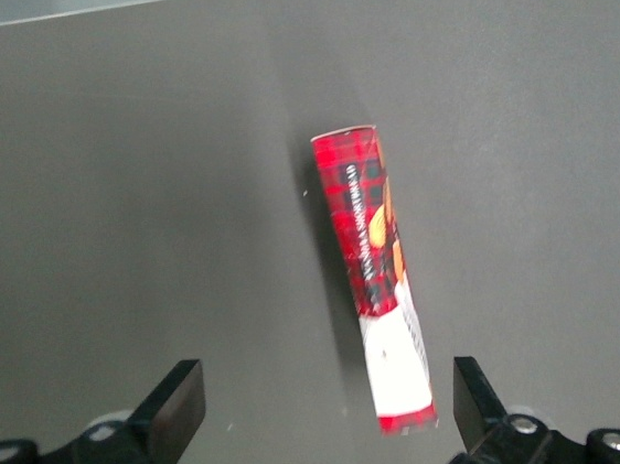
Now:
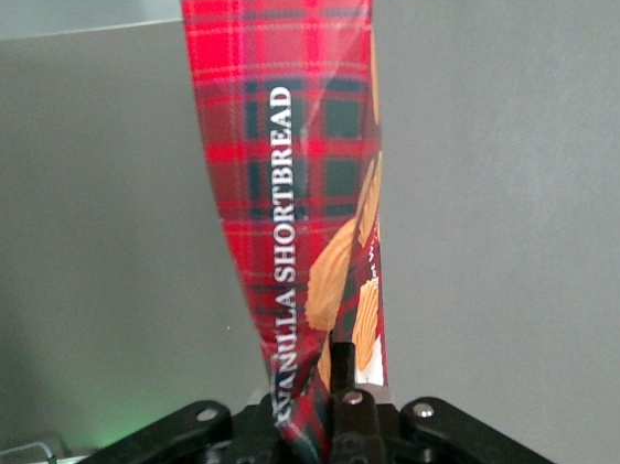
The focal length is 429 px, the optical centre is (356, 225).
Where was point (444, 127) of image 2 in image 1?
[504, 130]
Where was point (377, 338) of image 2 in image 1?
moved
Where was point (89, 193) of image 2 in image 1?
[6, 262]
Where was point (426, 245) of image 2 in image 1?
[491, 287]
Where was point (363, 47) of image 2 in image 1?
moved
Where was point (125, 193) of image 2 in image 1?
[61, 257]
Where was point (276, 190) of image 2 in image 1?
moved
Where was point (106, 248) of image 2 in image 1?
[41, 336]
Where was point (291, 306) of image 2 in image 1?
moved
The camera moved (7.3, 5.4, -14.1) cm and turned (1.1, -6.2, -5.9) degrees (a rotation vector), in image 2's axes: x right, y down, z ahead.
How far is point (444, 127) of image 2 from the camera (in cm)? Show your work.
In image 1: (504, 130)
Lens distortion: small
With the camera's turn undone = (504, 130) rotated by (-1.1, 6.2, 5.9) degrees = (567, 153)
Parallax in x = 567 − 444 = 123 px
Pixels from centre = 567 − 356 = 211 px
Depth = (focal length × move right − pixels from centre × move ahead) / parallax = (429 × 7.3 − 211 × (-14.1)) / 123 = (3131.7 − (-2975.1)) / 123 = 6106.8 / 123 = 49.6 cm
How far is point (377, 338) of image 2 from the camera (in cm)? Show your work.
In image 1: it moved, so can't triangulate
Estimated depth ≈ 18.2 cm
